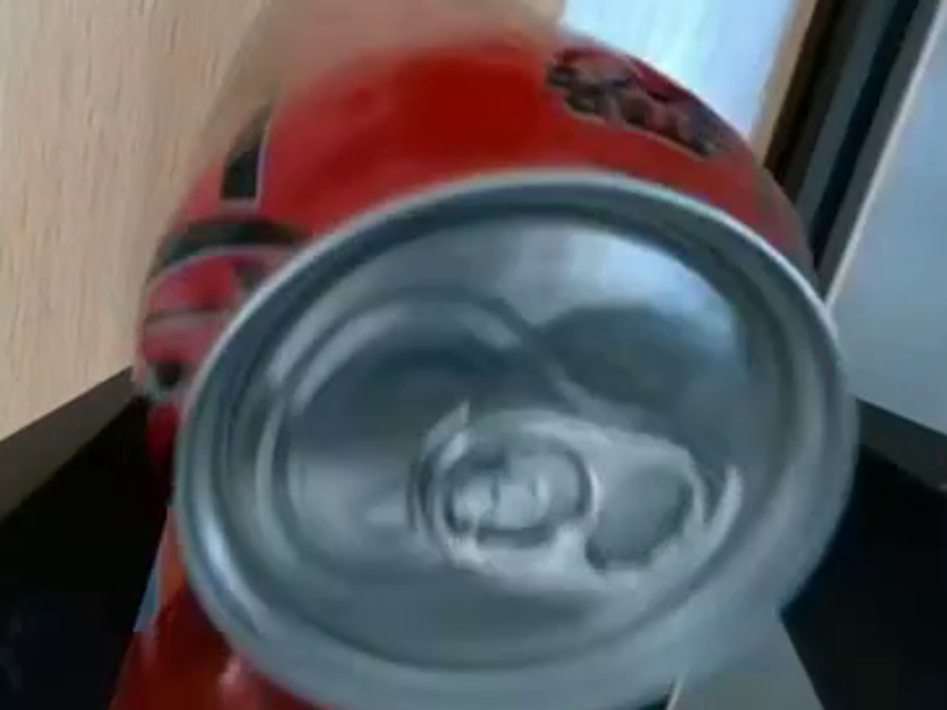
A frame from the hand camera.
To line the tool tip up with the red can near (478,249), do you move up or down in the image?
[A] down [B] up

B

